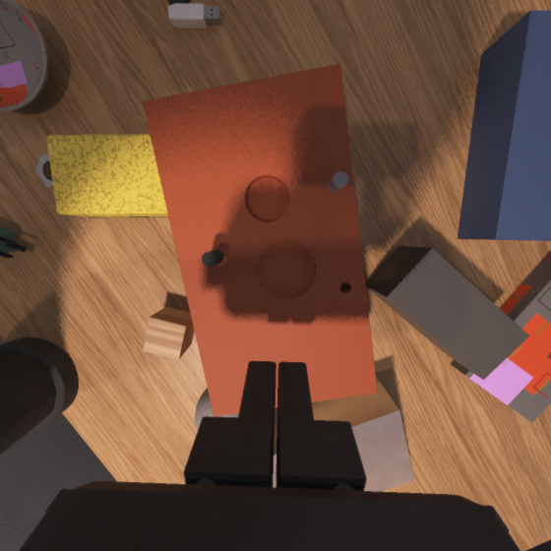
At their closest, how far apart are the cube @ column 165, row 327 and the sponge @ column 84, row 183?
8.6 centimeters.

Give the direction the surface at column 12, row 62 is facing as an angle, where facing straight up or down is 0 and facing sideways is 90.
0 degrees.

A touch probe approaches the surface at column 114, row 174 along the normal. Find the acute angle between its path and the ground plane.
90 degrees.

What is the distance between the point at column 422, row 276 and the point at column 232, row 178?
15.3 centimeters.

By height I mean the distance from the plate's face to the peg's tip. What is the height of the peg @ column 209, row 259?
1.8 centimeters.

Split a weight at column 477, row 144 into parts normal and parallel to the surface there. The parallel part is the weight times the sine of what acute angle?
90 degrees.

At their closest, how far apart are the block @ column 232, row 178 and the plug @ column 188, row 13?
8.9 centimeters.

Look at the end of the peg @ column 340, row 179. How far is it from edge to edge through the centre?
0.8 centimeters.

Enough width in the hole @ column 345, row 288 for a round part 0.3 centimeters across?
Yep.

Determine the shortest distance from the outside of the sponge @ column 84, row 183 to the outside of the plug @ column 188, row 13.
9.4 centimeters.

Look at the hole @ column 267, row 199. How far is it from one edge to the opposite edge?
2.8 centimeters.

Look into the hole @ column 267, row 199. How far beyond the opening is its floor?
0.6 centimeters.

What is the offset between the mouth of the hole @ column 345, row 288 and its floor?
1.0 centimeters.

